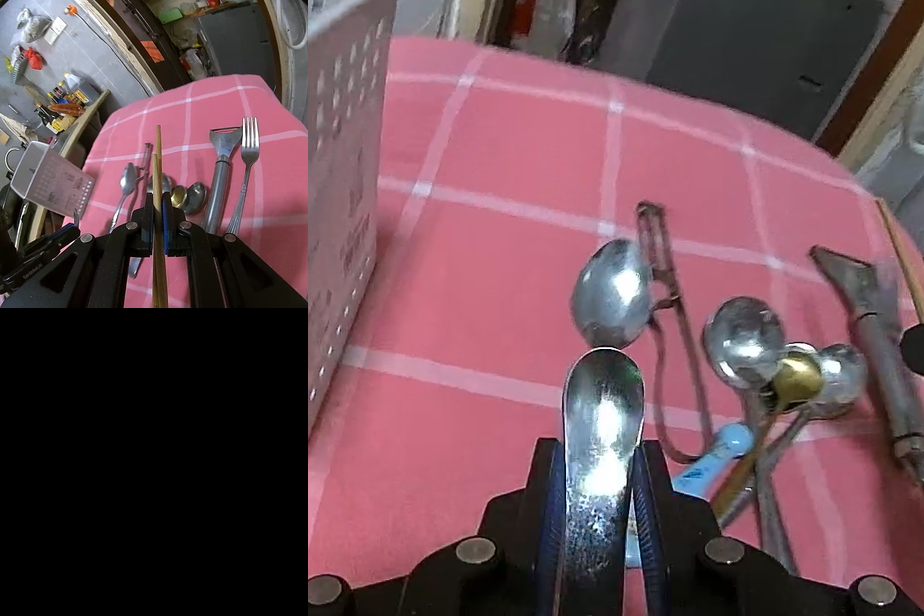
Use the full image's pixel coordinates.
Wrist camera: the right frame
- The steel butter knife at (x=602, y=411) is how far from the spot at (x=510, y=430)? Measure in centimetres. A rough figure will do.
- It comes to 7 centimetres.
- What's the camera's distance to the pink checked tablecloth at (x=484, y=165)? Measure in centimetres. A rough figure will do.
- The depth is 27 centimetres.
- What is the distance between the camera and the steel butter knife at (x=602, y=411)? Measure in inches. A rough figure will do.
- Close to 5 inches.
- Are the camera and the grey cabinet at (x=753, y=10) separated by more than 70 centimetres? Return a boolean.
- True
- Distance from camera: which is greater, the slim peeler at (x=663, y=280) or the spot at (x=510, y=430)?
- The slim peeler at (x=663, y=280), by depth.
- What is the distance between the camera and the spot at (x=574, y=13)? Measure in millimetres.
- About 1383 millimetres from the camera.
